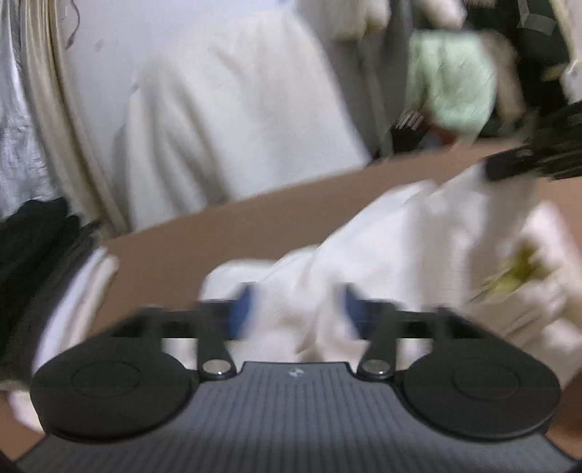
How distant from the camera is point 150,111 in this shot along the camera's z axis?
795 mm

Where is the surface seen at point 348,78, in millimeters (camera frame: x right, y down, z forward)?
(215, -667, 999)

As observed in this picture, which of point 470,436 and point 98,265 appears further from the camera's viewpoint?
point 98,265

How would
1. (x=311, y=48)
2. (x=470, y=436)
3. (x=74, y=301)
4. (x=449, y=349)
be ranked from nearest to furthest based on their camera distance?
(x=470, y=436), (x=449, y=349), (x=74, y=301), (x=311, y=48)

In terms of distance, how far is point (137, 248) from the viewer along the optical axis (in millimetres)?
527

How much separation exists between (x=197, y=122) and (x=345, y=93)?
62.6cm

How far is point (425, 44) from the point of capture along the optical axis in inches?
30.86

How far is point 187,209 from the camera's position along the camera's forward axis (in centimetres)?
91.6

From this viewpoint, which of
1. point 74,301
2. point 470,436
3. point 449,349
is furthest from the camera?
point 74,301

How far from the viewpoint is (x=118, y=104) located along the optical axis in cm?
105.3

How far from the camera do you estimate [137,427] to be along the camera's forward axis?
0.124 ft

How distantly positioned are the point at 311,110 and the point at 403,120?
0.42 metres

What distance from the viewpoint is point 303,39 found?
2.519ft

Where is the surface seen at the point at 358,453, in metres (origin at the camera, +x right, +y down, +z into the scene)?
(0.011, 0.040, 0.038)

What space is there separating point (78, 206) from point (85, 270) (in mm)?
876

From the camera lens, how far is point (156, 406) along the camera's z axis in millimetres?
45

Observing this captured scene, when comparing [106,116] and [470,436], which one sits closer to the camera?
[470,436]

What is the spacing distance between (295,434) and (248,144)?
0.87 meters

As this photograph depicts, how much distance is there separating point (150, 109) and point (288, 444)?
1.03 metres

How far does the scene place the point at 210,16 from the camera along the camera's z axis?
0.95 meters

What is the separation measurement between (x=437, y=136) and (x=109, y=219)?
1.57 m

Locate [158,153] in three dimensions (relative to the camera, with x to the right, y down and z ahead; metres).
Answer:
(-0.488, -0.294, 0.843)
